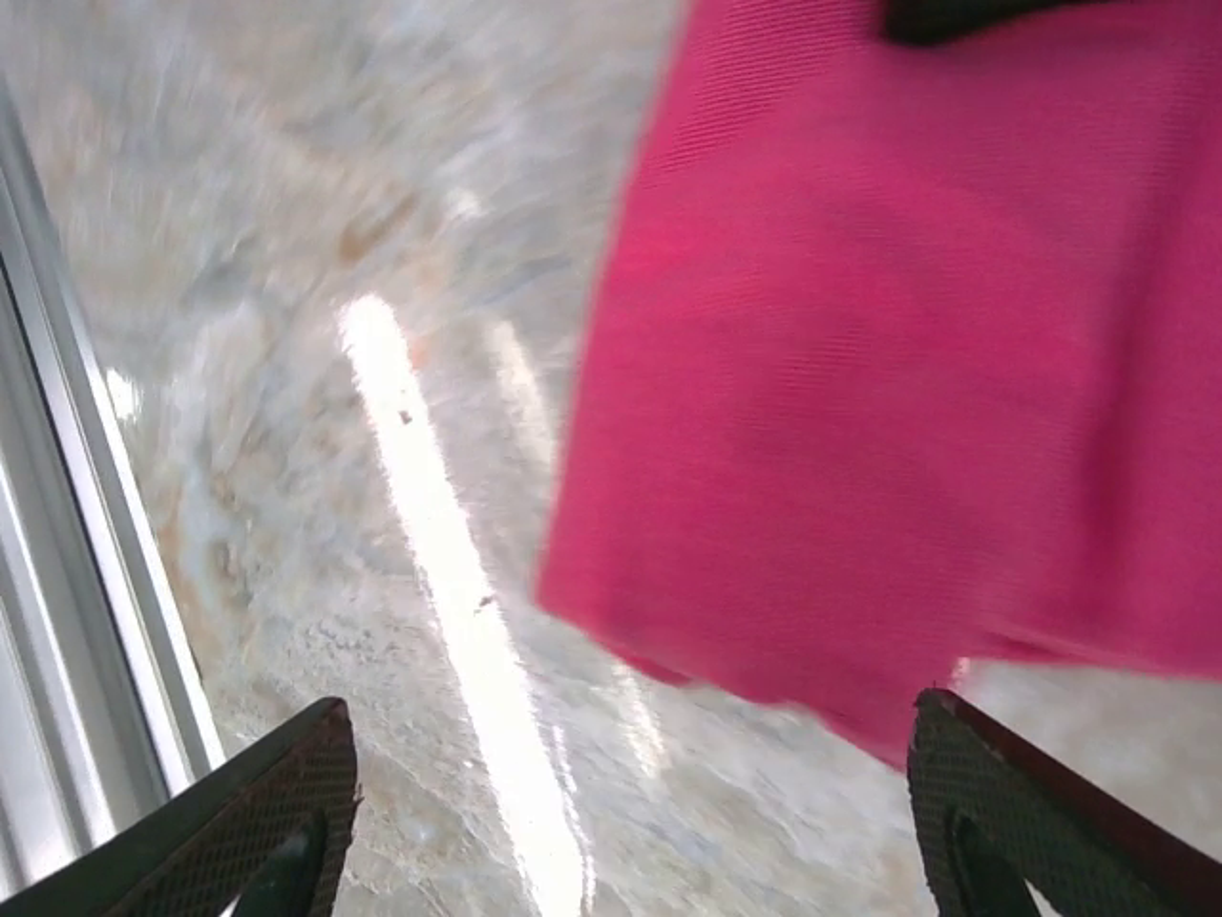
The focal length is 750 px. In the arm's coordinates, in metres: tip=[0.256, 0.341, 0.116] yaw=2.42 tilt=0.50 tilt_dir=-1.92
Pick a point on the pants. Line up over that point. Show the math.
Pants: at (898, 384)
Spot straight below the gripper: (684, 641)
Gap right in the image ~ 0.040 m
Gap up in the image ~ 0.048 m
Image right, in the arm's axes = (cos(yaw), sin(yaw)) = (cos(2.42), sin(2.42)) = (-0.751, 0.661)
Image up, in the arm's axes = (-sin(yaw), cos(yaw)) = (-0.661, -0.751)
Move = gap right * image right + gap up * image up = 0.040 * (-0.751, 0.661) + 0.048 * (-0.661, -0.751) = (-0.062, -0.010) m
Target = tip + move = (0.256, 0.341) + (-0.062, -0.010) = (0.194, 0.331) m
Distance to move = sqrt((-0.062)**2 + (-0.010)**2) = 0.063 m
Lined up to begin with (within 0.02 m)? 0.063 >= 0.02, so no
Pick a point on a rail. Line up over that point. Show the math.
Rail: at (77, 575)
Spot straight below the gripper: (684, 641)
Gap right in the image ~ -0.207 m
Gap up in the image ~ 0.000 m
Image right, in the arm's axes = (cos(yaw), sin(yaw)) = (cos(2.42), sin(2.42)) = (-0.751, 0.661)
Image up, in the arm's axes = (-sin(yaw), cos(yaw)) = (-0.661, -0.751)
Move = gap right * image right + gap up * image up = -0.207 * (-0.751, 0.661) + 0.000 * (-0.661, -0.751) = (0.155, -0.137) m
Target = tip + move = (0.256, 0.341) + (0.155, -0.137) = (0.411, 0.204) m
Distance to move = sqrt(0.155**2 + (-0.137)**2) = 0.207 m
Lined up to begin with (within 0.02 m)? 0.207 >= 0.02, so no
